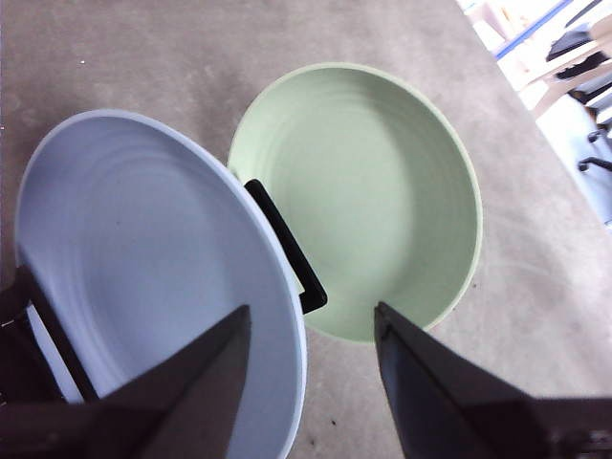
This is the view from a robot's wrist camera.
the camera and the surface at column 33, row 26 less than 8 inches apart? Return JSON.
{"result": false}
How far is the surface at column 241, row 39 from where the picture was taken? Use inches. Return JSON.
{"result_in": 18.2}
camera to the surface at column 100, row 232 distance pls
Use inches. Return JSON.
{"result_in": 9.7}
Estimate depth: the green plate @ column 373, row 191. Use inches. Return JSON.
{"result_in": 12.2}
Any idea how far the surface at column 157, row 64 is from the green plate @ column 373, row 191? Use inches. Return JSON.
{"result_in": 9.4}
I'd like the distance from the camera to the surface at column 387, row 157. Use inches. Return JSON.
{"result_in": 11.8}
